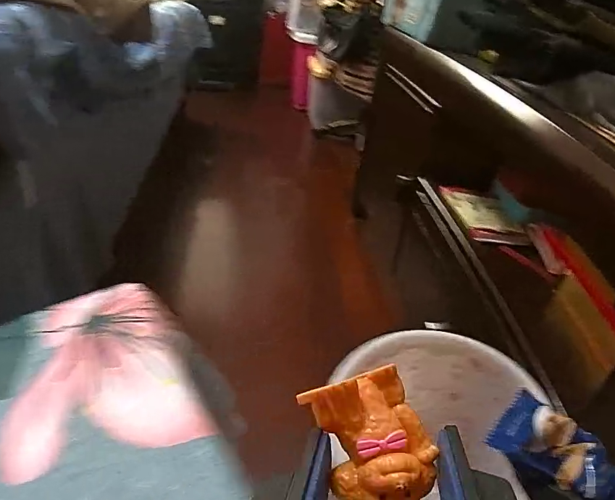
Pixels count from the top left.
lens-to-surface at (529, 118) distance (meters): 0.52
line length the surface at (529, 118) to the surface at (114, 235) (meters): 0.88
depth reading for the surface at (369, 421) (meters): 0.11
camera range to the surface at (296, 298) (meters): 1.14
